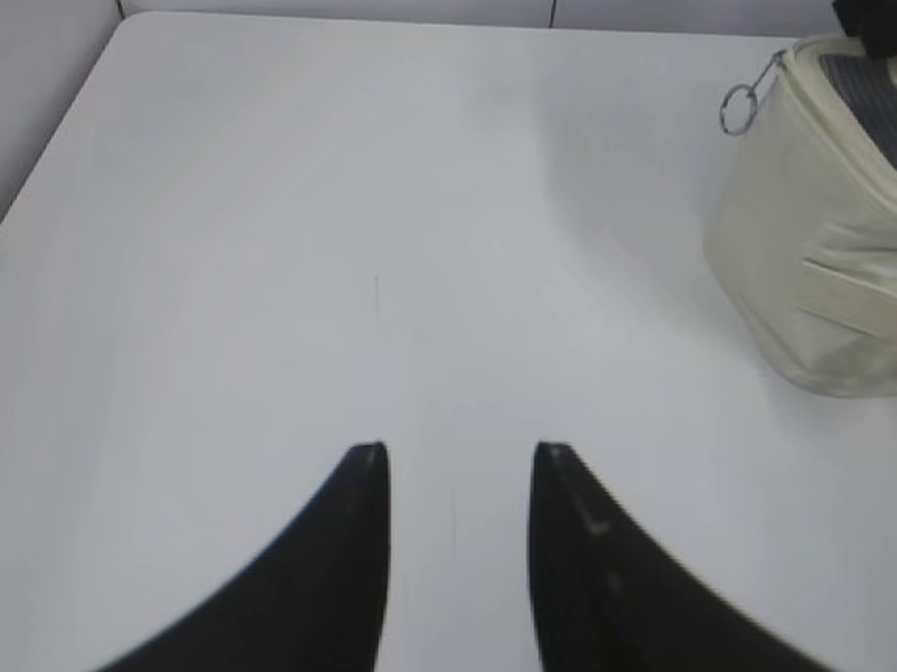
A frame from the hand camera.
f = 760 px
Query: Which direction, left or right, aligns the end effector with the bag at [823, 242]? Tell me briefly.
Result: To reach the bag at [823, 242], the hand has to go right.
Query: What distance is the bag at [823, 242] from the camera at? Tell me briefly.
Result: In camera coordinates, the bag at [823, 242] has a depth of 363 millimetres.
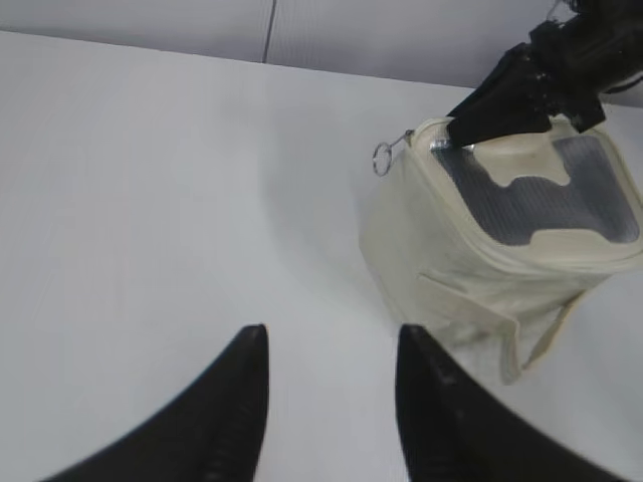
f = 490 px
Query: Which direction, left or right, aligns the end effector with the bag at [487, 236]? Tell me briefly.
Result: To reach the bag at [487, 236], the hand has to go right.
Query: What distance is the bag at [487, 236] from the camera at? Tell me briefly.
Result: In camera coordinates, the bag at [487, 236] has a depth of 319 millimetres.
